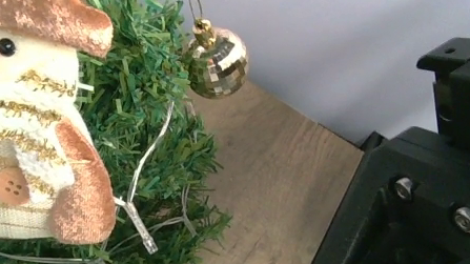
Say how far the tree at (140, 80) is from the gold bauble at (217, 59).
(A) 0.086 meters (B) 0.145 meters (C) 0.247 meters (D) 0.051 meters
(D)
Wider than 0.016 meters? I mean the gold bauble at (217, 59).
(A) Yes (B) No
(A)
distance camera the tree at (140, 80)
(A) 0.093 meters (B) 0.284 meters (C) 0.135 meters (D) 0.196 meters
(D)
